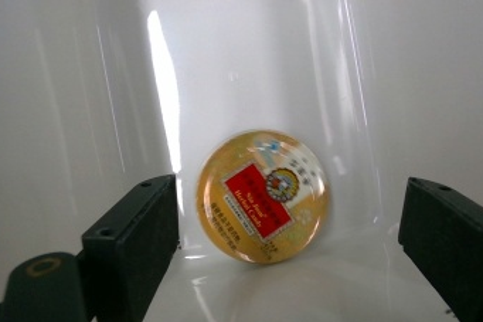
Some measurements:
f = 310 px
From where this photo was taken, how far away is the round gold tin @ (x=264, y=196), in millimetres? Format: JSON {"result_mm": 191}
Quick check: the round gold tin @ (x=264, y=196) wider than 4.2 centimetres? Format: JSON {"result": true}
